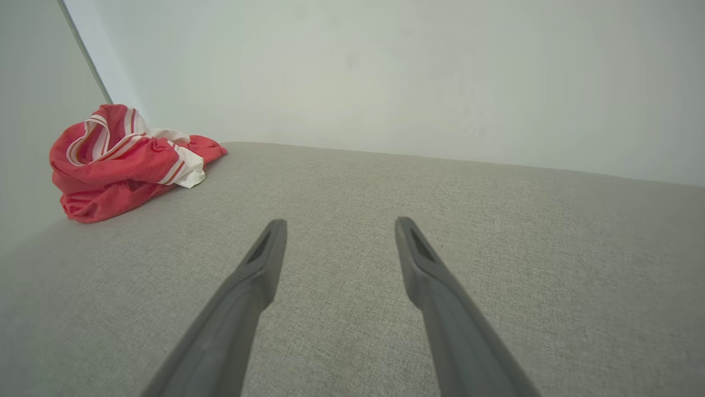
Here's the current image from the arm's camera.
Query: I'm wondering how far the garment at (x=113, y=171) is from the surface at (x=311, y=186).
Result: 0.251m
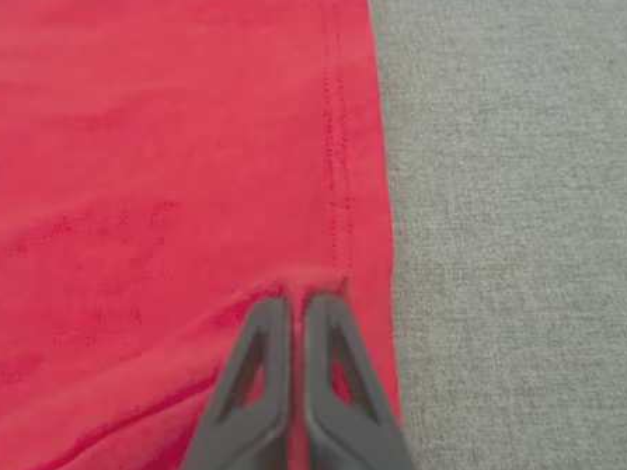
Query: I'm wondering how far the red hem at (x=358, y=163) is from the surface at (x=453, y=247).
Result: 0.041m
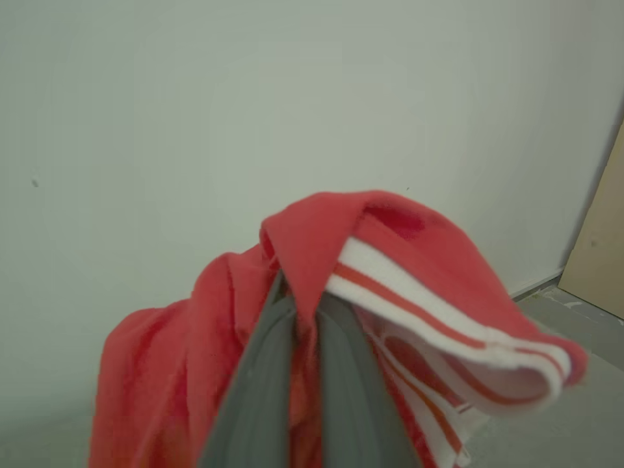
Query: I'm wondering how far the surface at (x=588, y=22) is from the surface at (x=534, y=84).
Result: 0.214m
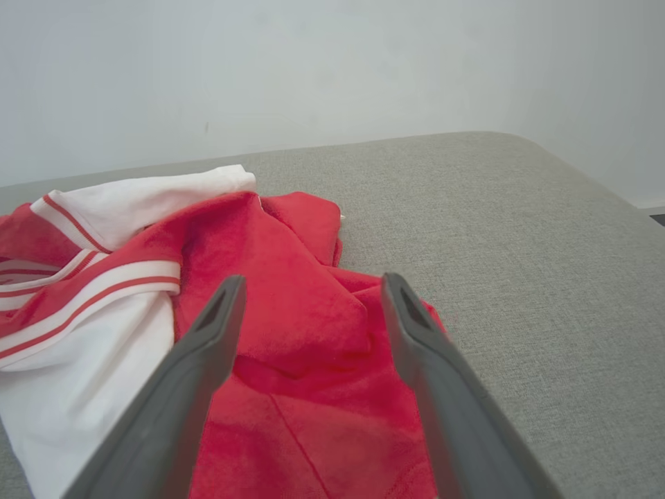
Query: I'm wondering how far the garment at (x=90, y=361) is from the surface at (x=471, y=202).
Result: 0.309m
